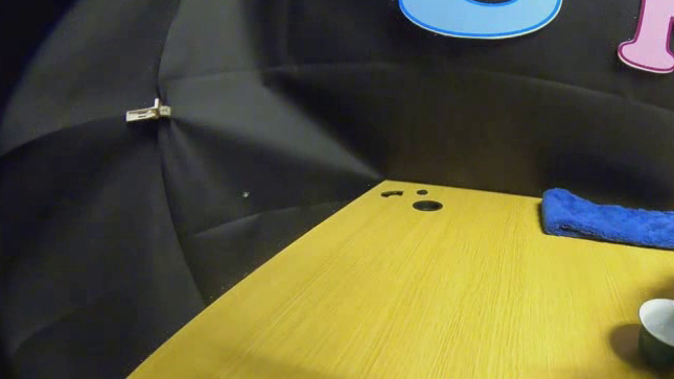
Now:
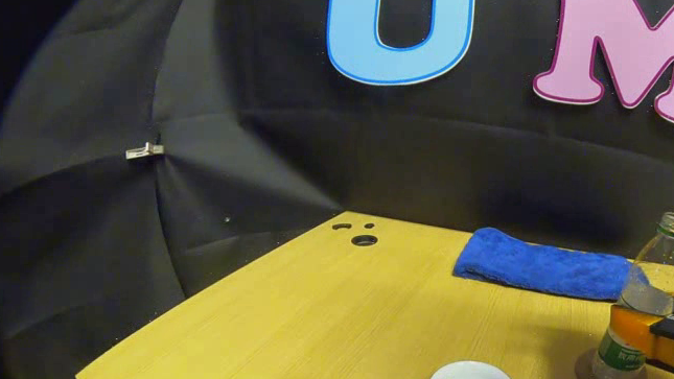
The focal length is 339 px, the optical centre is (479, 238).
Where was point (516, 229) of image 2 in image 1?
[584, 191]
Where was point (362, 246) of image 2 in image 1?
[429, 211]
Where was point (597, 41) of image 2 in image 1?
[672, 20]
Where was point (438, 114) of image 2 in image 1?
[518, 72]
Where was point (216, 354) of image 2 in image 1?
[322, 352]
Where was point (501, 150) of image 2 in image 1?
[579, 112]
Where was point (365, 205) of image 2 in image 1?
[408, 172]
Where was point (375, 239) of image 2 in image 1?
[439, 204]
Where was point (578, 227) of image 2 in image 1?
[642, 188]
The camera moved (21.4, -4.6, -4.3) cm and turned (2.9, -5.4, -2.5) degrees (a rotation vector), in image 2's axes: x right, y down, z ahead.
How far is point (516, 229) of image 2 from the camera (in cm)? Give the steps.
Match in image 1: (584, 191)
Lens distortion: too large to triangulate
Depth by eye ≈ 71.5 cm
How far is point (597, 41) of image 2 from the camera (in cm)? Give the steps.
Match in image 1: (672, 20)
Lens distortion: too large to triangulate
Depth by eye ≈ 44.8 cm
